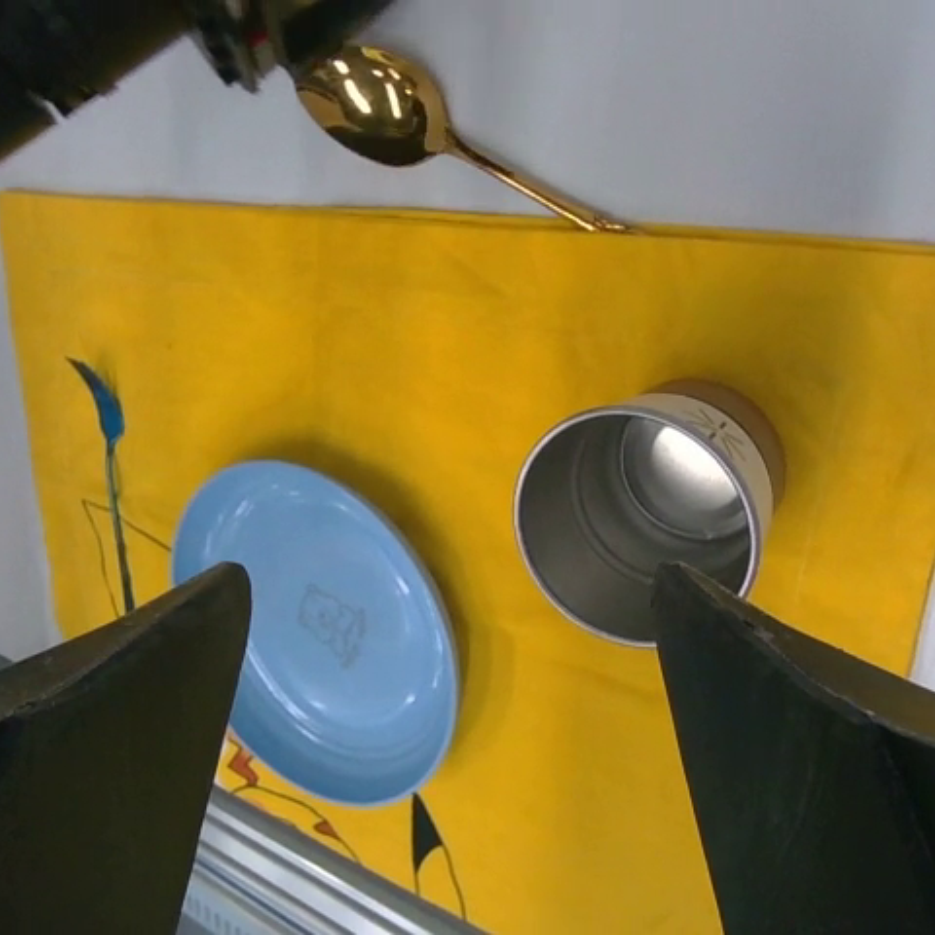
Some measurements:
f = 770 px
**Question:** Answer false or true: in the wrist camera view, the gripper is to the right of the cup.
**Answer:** false

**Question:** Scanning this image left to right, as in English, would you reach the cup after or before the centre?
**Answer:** after

